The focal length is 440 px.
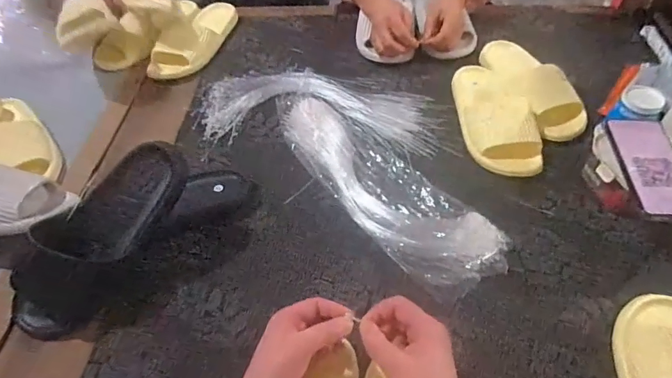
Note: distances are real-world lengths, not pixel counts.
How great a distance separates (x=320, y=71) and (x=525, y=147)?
0.391m

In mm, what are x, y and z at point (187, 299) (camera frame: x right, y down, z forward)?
(-188, 140, 560)

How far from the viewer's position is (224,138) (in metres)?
0.739

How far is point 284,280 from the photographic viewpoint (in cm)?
57.2

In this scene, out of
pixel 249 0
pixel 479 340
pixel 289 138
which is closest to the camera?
pixel 479 340

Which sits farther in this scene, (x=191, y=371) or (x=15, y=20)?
(x=15, y=20)

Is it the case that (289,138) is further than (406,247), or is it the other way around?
(289,138)

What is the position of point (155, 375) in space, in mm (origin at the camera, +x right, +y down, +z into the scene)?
(-210, 216, 514)

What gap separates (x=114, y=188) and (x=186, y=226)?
9.9 centimetres

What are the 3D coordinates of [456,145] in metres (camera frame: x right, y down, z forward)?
(0.193, -0.069, 0.709)

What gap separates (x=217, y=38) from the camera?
0.888m

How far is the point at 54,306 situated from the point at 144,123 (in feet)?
1.221

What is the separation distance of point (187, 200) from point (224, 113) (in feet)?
0.723

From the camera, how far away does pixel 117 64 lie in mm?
910

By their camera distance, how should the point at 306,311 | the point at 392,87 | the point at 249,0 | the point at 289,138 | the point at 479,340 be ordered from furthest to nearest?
1. the point at 249,0
2. the point at 392,87
3. the point at 289,138
4. the point at 479,340
5. the point at 306,311

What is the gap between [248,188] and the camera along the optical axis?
0.666 meters

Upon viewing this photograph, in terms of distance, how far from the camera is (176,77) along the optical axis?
2.783ft

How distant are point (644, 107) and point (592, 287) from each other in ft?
0.946

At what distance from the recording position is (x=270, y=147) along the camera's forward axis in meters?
0.729

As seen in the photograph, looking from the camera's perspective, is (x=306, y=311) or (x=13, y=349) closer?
(x=306, y=311)

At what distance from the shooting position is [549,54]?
2.900 feet

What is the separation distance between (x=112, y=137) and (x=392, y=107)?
49.1 centimetres

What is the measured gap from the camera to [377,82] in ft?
2.689
